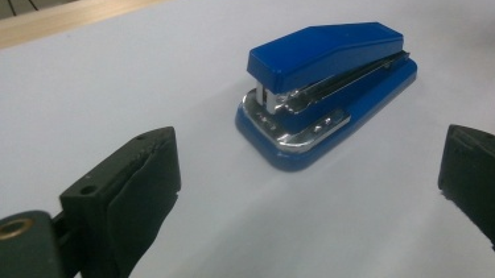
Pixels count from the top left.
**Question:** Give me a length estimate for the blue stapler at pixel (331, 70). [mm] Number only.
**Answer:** 113

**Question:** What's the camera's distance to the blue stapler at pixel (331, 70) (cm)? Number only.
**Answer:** 15.1

